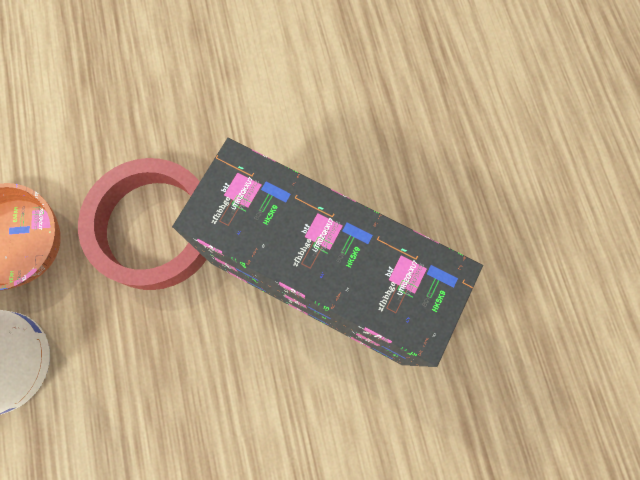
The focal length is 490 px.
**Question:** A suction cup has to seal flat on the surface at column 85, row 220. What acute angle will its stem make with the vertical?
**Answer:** Approximately 0 degrees.

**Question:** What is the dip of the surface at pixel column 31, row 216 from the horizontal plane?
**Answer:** Approximately 0 degrees.

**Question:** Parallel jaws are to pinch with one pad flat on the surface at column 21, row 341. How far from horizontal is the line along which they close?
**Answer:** Approximately 0 degrees.

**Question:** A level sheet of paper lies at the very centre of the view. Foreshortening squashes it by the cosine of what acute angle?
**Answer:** Approximately 14 degrees.

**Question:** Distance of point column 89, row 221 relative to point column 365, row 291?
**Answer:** Approximately 8.8 inches.

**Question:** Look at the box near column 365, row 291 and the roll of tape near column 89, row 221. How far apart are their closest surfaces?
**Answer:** Approximately 0.2 inches.

